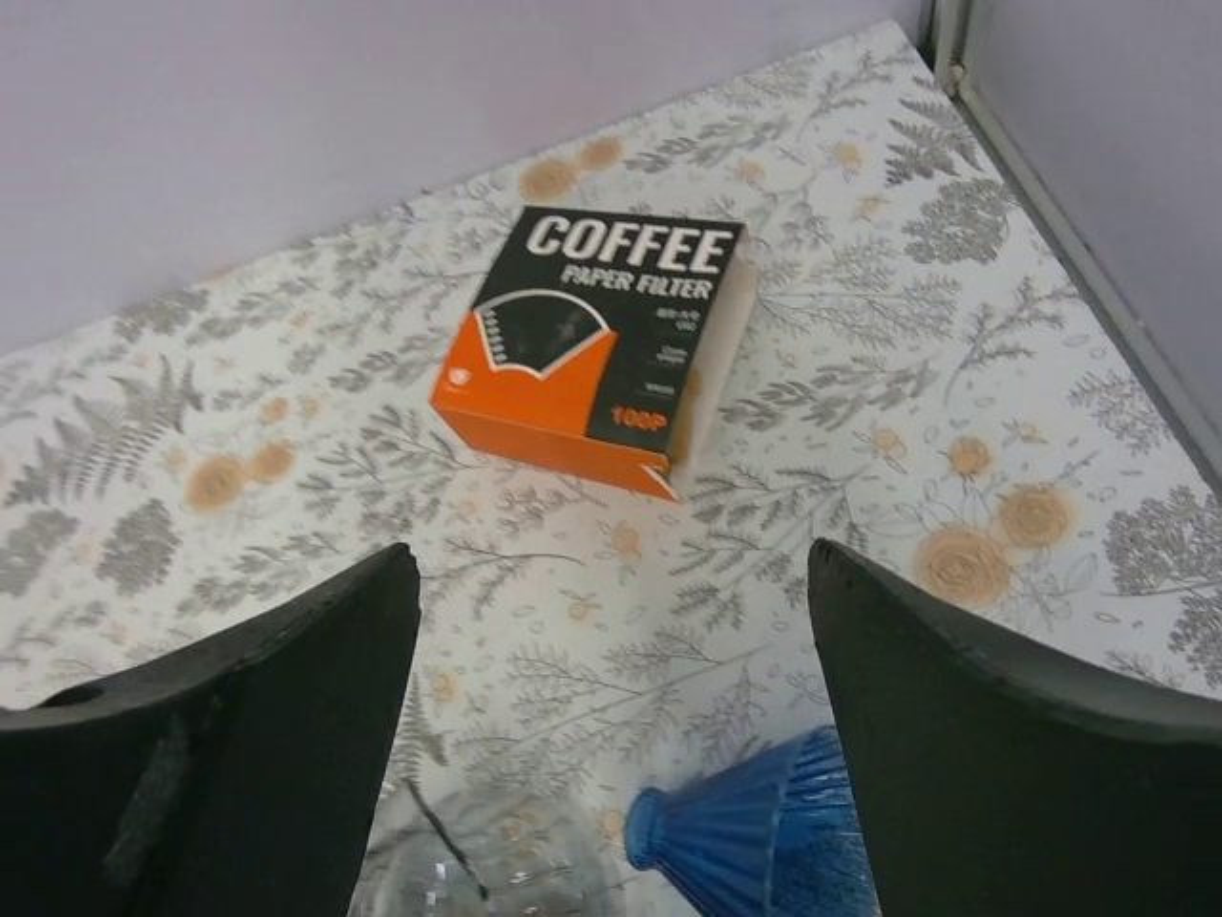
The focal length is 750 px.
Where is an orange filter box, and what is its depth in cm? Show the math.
Position in the image: (592, 354)
Opposite edges: (553, 466), (637, 214)
Apparent span = sqrt((637 - 553)**2 + (466 - 214)**2) = 266 px
Physical span ~ 13.9 cm
Distance = focal length * physical span / apparent span = 750 * 13.9 / 266 = 39.2 cm
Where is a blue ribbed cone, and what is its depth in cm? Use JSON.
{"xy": [795, 854], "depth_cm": 30.4}
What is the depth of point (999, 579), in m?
0.33
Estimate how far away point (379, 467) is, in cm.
43.9
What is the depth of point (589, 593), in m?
0.38
